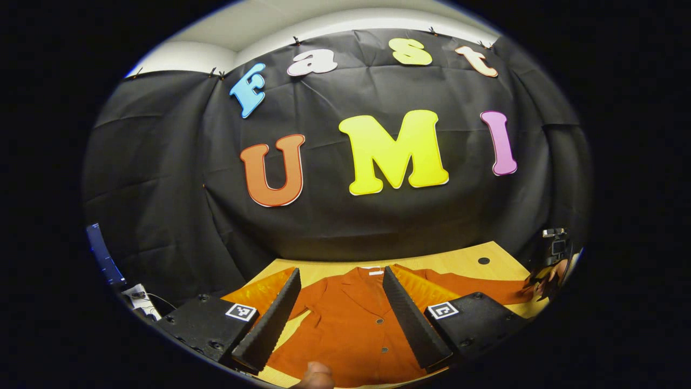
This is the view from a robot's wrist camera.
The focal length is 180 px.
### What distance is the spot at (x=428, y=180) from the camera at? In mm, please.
521 mm

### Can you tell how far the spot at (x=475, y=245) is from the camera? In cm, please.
57.9 cm

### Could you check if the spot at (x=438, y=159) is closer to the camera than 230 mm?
no

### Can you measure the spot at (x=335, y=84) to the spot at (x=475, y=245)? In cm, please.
96.1 cm

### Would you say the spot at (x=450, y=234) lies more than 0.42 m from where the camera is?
yes

